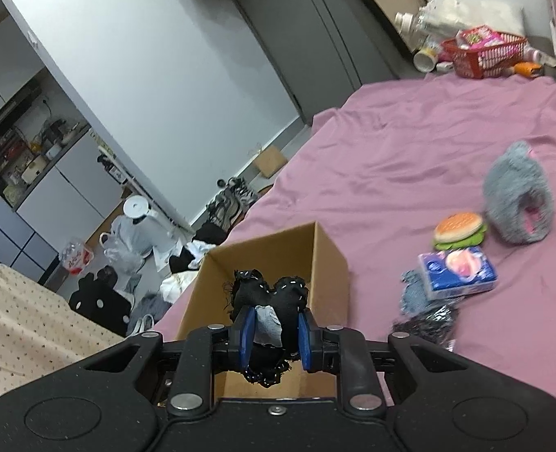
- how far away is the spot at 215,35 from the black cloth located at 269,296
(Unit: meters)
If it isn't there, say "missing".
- It's about 1.54 m.
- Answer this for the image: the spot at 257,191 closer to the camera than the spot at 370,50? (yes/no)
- no
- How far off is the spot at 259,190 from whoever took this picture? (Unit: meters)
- Roughly 1.49 m from the viewpoint.
